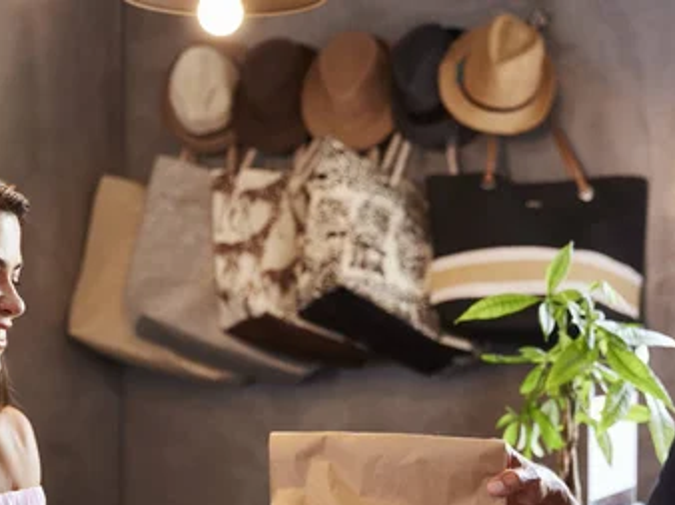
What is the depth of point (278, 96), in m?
4.004
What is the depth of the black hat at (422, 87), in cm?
382.8
